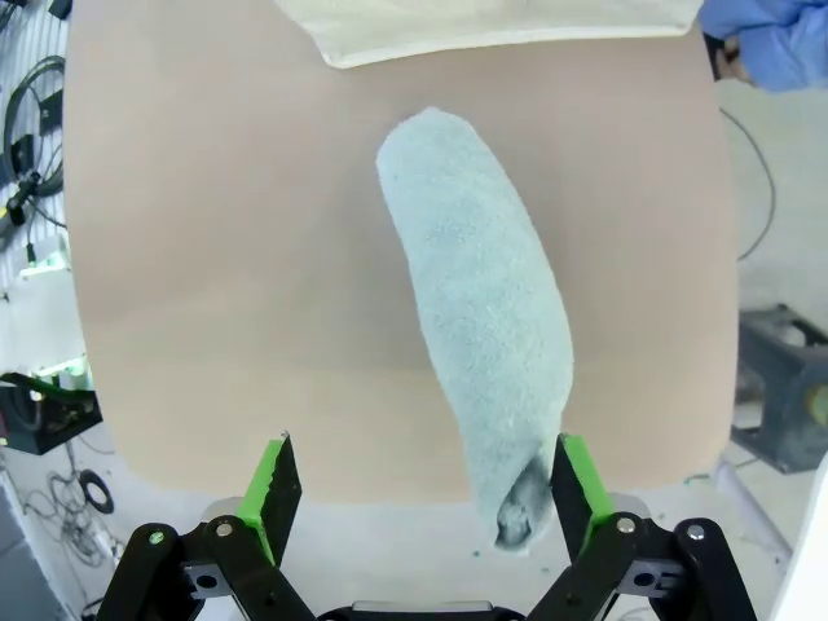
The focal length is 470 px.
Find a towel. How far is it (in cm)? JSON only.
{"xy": [489, 307], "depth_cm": 18.4}
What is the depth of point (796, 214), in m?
1.021
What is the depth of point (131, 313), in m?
0.393
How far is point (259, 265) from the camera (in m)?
0.357
